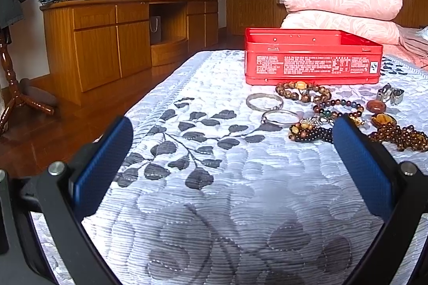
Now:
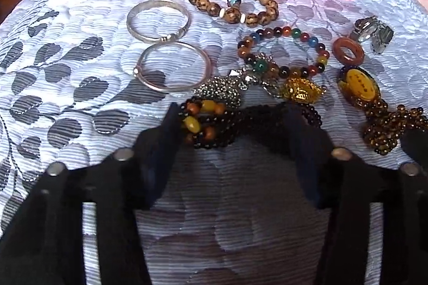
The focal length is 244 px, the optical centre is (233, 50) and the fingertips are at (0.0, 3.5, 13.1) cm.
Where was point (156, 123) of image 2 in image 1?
[280, 138]
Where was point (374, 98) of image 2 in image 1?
[392, 120]
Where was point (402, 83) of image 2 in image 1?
[414, 115]
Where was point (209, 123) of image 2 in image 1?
[305, 131]
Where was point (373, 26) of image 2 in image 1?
[389, 90]
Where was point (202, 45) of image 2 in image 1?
[293, 111]
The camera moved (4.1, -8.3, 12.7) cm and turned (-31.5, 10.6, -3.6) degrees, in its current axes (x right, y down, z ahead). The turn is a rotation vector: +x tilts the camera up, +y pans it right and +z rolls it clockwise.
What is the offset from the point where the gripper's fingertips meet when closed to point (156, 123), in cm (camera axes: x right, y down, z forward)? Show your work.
In image 1: (280, 138)
Lens distortion: small
With the camera's turn undone = (280, 138) rotated by (31.5, -10.6, 3.6) degrees = (231, 0)
Parallax in y = 0 − 123 = -123 px
Pixels from centre = 0 − 50 = -50 px
Depth = (focal length × move down − pixels from centre × move ahead) ÷ parallax = (244 × (-8.3) − (-50) × 12.7) ÷ (-123) = (-2025.2 − (-635)) ÷ (-123) = -1390.2 ÷ (-123) = 11.3 cm
Right of the camera ≈ -3.9 cm
Down from the camera ≈ 3.7 cm
Offset = (right, down, depth) − fingertips = (-3.9, 3.7, 11.3) − (0.0, 3.5, 13.1) = (-3.9, 0.2, -1.8) cm
Would closing now pinch that exact spot? maybe
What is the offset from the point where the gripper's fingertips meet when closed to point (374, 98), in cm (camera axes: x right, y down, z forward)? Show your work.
In image 1: (392, 120)
Lens distortion: too large to triangulate
Depth by eye ≈ 14.4 cm
Right of the camera ≈ 9.6 cm
Down from the camera ≈ 3.3 cm
Offset = (right, down, depth) − fingertips = (9.6, 3.3, 14.4) − (0.0, 3.5, 13.1) = (9.6, -0.2, 1.3) cm
Would closing now pinch that exact spot? no
